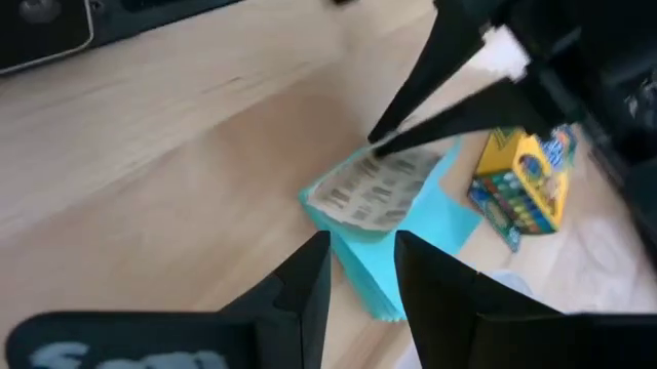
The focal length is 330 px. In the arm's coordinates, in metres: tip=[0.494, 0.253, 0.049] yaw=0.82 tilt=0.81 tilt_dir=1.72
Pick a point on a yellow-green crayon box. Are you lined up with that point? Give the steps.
Yellow-green crayon box: at (520, 173)
Where the gripper would land if lowered straight down: (290, 249)
Offset right in the picture: about 0.152 m
Offset up in the picture: about 0.053 m
Picture right, in the arm's axes = (cos(yaw), sin(yaw)) = (cos(0.82), sin(0.82)) = (0.682, 0.731)
Picture up, in the arm's axes = (-sin(yaw), cos(yaw)) = (-0.731, 0.682)
Move = offset right * picture right + offset up * picture up = 0.152 * (0.682, 0.731) + 0.053 * (-0.731, 0.682) = (0.065, 0.147) m
New position = tip + move = (0.494, 0.253) + (0.065, 0.147) = (0.559, 0.400) m
Distance to move = sqrt(0.065^2 + 0.147^2) = 0.161 m
Lined up (within 0.02 m)? 0.161 >= 0.02, so no
